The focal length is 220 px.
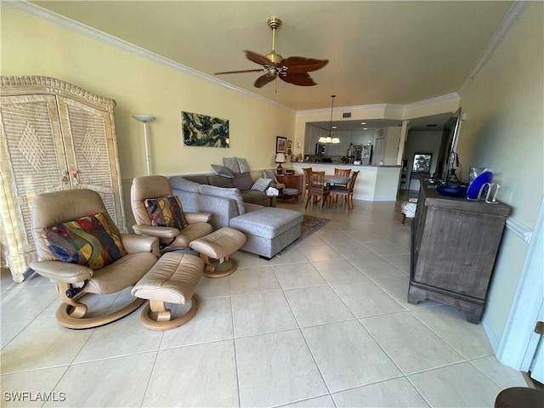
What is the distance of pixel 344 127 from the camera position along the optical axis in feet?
26.3

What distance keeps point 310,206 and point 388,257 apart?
2765 mm

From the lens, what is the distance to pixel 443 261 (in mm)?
1814

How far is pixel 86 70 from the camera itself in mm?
2723

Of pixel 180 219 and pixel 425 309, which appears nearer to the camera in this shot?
pixel 425 309

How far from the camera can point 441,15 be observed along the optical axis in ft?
7.28

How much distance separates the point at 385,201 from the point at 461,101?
2.84 metres

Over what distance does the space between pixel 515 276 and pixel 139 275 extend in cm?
269

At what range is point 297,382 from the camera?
4.16 ft

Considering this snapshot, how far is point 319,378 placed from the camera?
4.24 ft

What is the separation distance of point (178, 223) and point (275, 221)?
117 centimetres

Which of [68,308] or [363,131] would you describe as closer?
[68,308]

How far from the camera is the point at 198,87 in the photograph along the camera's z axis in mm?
4047

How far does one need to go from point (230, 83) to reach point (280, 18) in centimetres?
243

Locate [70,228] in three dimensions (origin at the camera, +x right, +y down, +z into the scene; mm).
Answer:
(-1565, 189, 1699)

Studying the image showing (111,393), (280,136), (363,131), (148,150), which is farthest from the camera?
(363,131)

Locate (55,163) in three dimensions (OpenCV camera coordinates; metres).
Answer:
(-2.26, -0.42, 2.28)

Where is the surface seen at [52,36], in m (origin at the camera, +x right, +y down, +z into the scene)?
(-2.46, -1.87, 2.44)

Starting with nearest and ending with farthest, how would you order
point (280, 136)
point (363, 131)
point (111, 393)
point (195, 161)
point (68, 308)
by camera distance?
point (111, 393) → point (68, 308) → point (195, 161) → point (280, 136) → point (363, 131)

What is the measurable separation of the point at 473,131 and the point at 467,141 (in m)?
0.37

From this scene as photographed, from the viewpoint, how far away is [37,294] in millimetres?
1987

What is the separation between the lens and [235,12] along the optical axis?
2.24 metres
